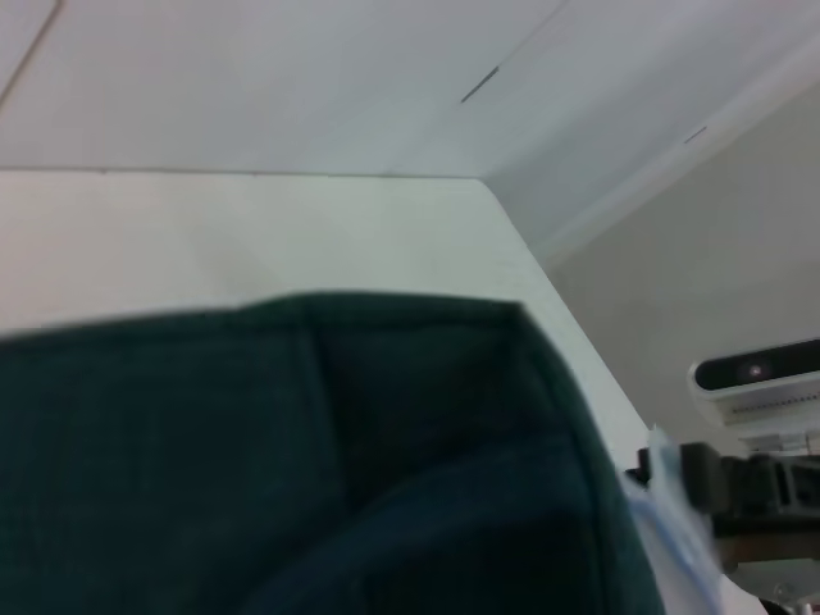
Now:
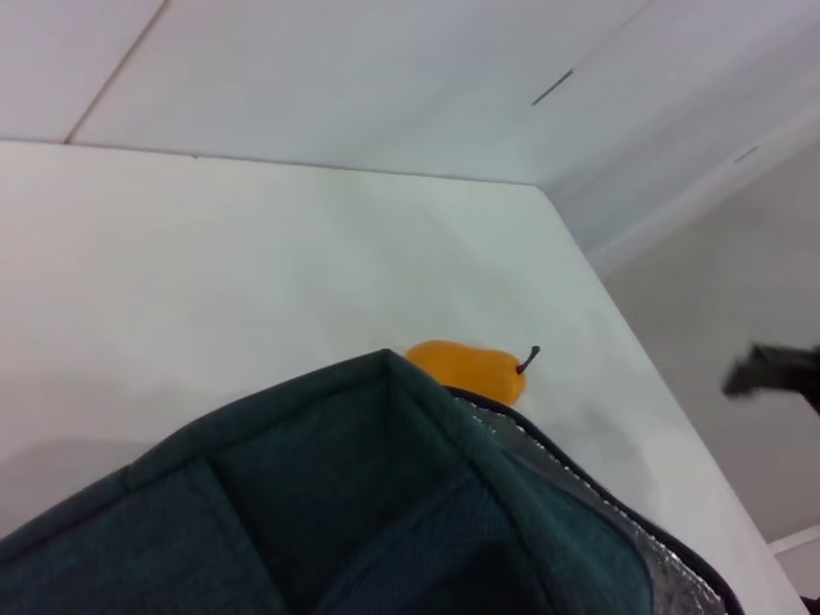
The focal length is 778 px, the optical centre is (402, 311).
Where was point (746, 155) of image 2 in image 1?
[692, 138]
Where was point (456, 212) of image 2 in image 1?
[390, 211]
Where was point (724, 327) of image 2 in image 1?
[678, 307]
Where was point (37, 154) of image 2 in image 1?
out of view
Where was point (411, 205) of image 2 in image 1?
[341, 207]
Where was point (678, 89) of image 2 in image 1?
[612, 79]
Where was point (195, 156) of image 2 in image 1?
[101, 171]
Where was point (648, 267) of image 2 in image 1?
[603, 249]
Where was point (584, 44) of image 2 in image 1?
[506, 41]
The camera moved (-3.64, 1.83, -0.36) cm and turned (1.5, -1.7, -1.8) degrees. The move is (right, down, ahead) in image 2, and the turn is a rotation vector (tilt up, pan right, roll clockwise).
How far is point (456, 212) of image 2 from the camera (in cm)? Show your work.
In image 1: (390, 211)
Lens distortion: small
Corrected for the turn = (390, 211) rotated by (-1.5, 1.7, 1.8) degrees = (416, 232)
Parallax in x = 416 - 456 = -40 px
Pixels from centre = 416 - 402 = 14 px
Depth = (focal length * move right - pixels from centre * move ahead) / parallax = (778 * (-3.64) - 14 * (-0.36)) / (-40) = (-2831.92 - (-5.04)) / (-40) = -2826.88 / (-40) = 70.7 cm
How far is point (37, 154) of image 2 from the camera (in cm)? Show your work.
In image 1: out of view, so can't triangulate
Depth by eye ~ 39.9 cm
